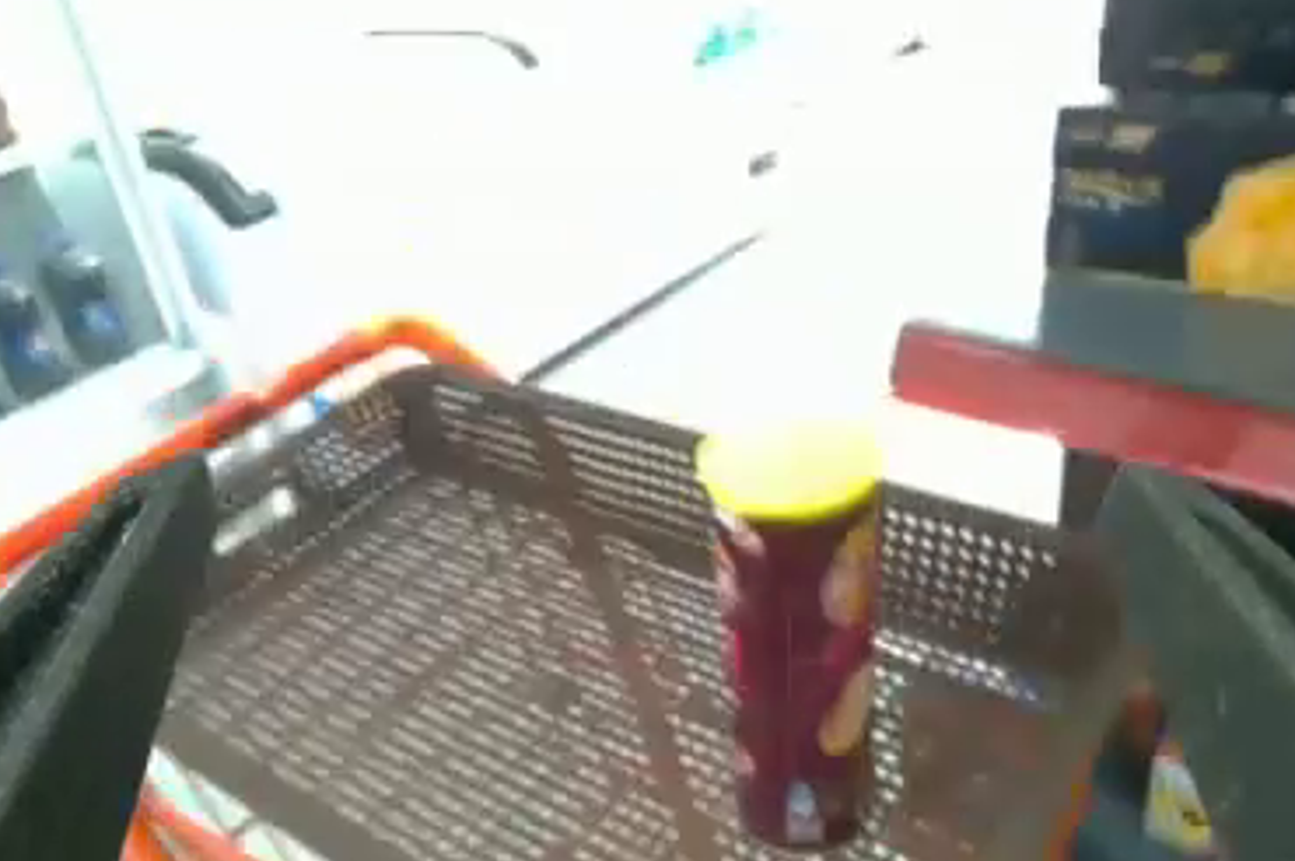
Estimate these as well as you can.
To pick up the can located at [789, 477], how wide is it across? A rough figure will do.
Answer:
Looks like 6 centimeters.
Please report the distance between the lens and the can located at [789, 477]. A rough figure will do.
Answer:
That's 43 centimeters.
